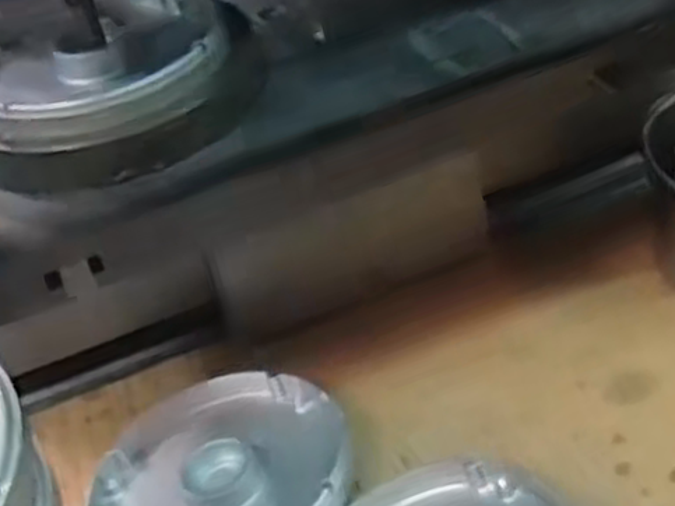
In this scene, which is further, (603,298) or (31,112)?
(603,298)

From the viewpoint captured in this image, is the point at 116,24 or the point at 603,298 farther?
the point at 603,298

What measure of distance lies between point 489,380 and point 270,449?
0.141 metres

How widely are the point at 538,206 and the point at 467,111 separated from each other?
0.155 metres

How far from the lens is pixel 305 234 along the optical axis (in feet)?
1.844

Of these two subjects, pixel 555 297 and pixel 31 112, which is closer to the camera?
pixel 31 112

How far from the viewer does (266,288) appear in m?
0.580

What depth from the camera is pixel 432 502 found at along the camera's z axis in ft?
1.587

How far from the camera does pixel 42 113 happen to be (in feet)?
1.554

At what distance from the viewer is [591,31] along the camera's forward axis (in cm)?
51.8

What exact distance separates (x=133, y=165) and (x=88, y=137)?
0.029m

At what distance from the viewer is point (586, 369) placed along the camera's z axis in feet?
1.858

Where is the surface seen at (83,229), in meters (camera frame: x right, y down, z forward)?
(-0.120, -0.011, 0.464)

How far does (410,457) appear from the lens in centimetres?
53.4

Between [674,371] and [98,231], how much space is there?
33.5cm

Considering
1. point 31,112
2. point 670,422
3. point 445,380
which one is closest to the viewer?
point 31,112

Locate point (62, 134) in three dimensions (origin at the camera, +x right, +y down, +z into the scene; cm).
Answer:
(-13.5, -5.9, 48.1)

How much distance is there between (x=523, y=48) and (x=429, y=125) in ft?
0.219

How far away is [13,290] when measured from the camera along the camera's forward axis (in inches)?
17.98

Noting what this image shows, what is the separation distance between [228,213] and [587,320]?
242 millimetres

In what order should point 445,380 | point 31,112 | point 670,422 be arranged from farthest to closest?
point 445,380
point 670,422
point 31,112

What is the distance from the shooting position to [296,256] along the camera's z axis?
0.570 metres

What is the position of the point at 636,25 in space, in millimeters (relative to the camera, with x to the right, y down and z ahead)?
(170, -129, 520)
